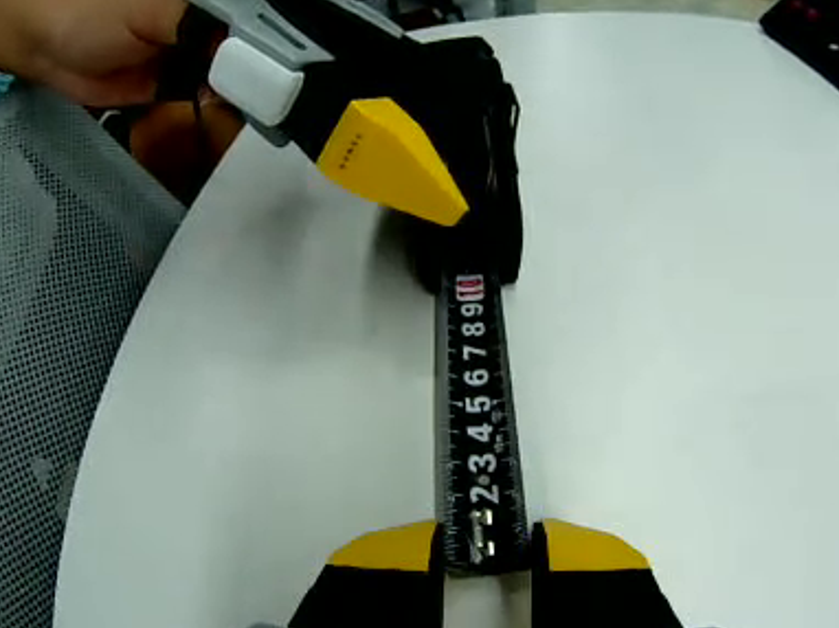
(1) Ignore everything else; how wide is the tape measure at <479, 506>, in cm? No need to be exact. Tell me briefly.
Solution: The true width of the tape measure at <479, 506> is 2 cm.
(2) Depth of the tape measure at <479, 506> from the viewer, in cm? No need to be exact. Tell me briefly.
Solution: The camera is separated from the tape measure at <479, 506> by 11 cm.
